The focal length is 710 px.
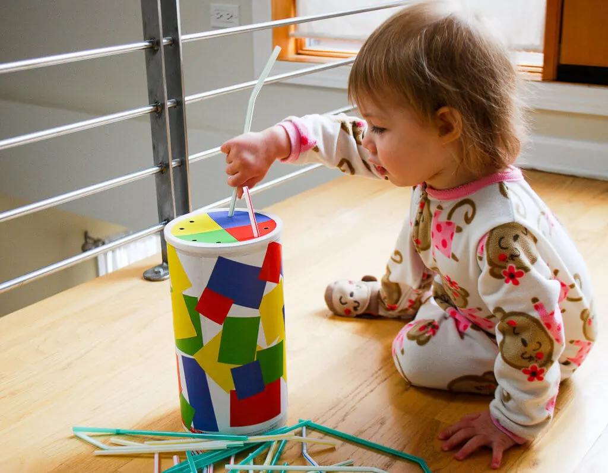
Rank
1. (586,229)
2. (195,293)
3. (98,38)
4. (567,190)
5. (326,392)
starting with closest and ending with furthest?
(195,293) → (326,392) → (586,229) → (567,190) → (98,38)

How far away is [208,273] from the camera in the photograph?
33.1 inches

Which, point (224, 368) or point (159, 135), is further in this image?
point (159, 135)

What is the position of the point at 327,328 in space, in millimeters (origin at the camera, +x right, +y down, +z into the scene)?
(41, 162, 1250)

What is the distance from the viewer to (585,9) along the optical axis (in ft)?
6.72

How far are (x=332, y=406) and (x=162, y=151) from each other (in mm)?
675

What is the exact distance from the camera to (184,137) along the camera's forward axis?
146cm

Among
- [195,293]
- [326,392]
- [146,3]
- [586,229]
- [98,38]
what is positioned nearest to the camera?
[195,293]

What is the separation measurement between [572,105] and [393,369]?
1.33 metres

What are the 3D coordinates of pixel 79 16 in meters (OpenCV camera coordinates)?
(-0.96, -0.94, 3.04)

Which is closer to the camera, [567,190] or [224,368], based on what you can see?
[224,368]

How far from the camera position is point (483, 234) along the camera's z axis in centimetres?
92

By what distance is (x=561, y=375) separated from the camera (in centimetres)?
106

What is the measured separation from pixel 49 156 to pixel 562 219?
101 inches

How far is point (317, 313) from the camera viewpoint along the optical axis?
130cm

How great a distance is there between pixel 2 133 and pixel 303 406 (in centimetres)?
301

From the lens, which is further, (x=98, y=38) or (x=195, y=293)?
(x=98, y=38)

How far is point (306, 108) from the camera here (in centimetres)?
266

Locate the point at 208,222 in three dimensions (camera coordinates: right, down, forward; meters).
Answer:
(-0.12, -0.02, 0.91)

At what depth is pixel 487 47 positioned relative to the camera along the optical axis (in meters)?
0.88

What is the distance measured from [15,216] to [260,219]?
1.89ft

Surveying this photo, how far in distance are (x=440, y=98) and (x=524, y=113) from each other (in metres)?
0.16

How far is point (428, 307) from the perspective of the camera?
1.14 metres
